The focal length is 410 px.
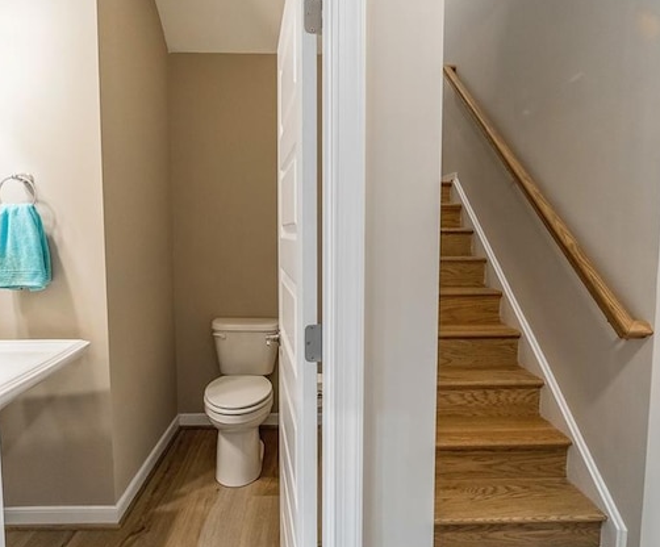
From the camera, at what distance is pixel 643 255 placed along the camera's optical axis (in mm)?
1528

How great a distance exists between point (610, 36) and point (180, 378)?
9.34 ft

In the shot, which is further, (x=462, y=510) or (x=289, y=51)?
(x=462, y=510)

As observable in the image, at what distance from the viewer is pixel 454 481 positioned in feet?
6.03

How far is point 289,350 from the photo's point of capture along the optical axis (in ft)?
4.17

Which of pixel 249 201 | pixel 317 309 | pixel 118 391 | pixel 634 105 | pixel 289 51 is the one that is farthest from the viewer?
pixel 249 201

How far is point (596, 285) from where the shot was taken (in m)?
1.63

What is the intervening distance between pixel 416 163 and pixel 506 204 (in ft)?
5.68

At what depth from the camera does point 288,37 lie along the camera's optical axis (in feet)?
3.92

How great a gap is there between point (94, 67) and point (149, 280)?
105 cm

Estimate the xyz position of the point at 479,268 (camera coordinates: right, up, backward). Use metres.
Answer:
(0.95, 0.03, -2.68)

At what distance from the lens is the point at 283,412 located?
1.54 m

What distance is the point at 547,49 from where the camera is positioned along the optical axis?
6.74 ft

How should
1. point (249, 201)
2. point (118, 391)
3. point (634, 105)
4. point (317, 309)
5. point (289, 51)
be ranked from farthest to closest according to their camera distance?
1. point (249, 201)
2. point (118, 391)
3. point (634, 105)
4. point (289, 51)
5. point (317, 309)

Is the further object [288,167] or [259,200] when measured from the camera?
[259,200]

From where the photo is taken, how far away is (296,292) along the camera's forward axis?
3.61 feet

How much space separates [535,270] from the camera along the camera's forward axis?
2.17 m

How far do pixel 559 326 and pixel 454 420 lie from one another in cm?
66

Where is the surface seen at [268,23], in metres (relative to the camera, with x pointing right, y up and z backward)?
(-0.36, 1.47, -2.35)

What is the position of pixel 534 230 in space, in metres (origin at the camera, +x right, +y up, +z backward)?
(1.06, 0.23, -2.18)

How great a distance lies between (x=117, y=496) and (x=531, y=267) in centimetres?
227

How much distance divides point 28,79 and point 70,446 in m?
1.55

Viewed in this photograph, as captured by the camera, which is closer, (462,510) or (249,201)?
(462,510)
